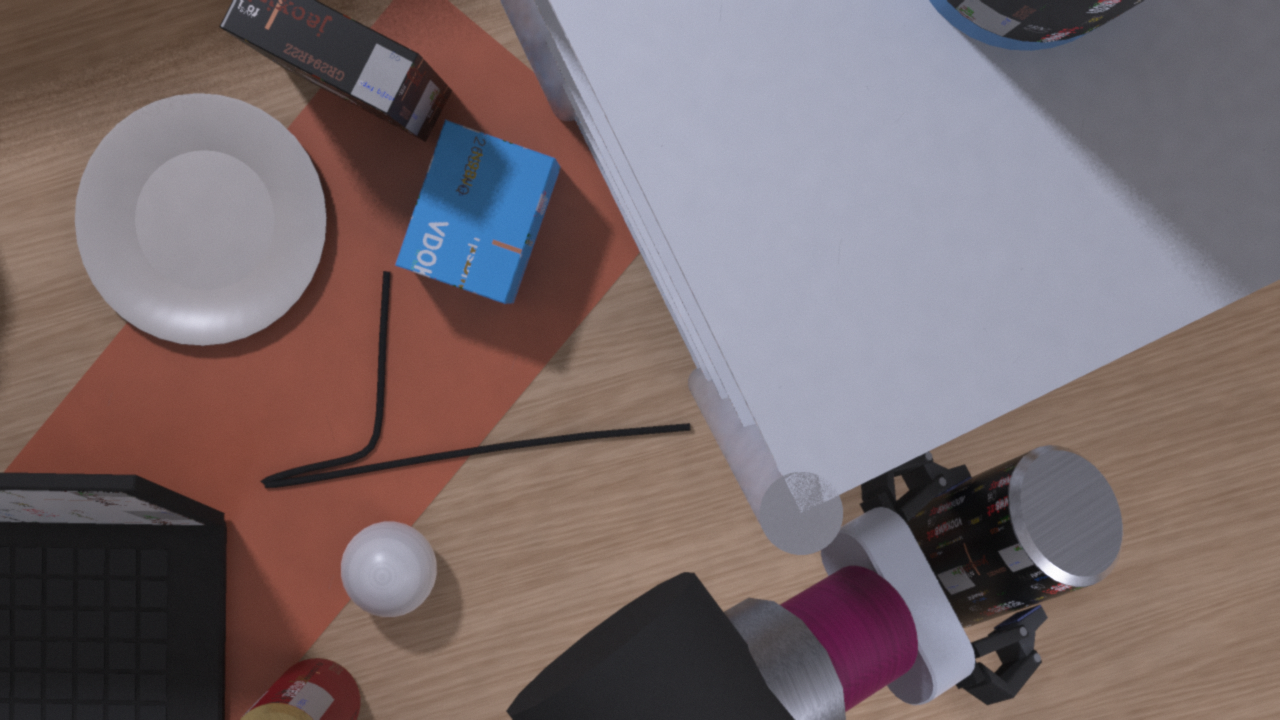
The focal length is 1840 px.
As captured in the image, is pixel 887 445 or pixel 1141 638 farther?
pixel 1141 638

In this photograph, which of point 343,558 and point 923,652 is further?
point 343,558

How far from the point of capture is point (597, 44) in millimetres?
438

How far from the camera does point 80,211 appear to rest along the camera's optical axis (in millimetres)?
1104

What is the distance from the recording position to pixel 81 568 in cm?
111.3

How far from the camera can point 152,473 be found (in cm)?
112.4

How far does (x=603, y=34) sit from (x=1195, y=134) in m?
0.14

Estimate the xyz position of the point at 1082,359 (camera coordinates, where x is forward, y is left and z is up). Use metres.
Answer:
(0.440, -0.106, 0.000)

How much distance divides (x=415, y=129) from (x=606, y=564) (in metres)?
0.29

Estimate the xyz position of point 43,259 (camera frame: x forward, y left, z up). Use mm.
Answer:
(1121, 363, 61)

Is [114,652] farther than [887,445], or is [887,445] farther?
[114,652]

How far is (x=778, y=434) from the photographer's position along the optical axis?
44.1cm

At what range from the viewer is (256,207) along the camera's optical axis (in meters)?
1.11

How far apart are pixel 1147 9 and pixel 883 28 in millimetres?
63

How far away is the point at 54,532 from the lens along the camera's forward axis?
1.11m

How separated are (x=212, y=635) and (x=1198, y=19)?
82.2 centimetres

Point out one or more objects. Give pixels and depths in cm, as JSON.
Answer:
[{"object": "ball", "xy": [388, 569], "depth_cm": 107.0}, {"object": "plate", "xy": [200, 219], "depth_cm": 111.5}]

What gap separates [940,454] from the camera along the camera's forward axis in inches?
44.26
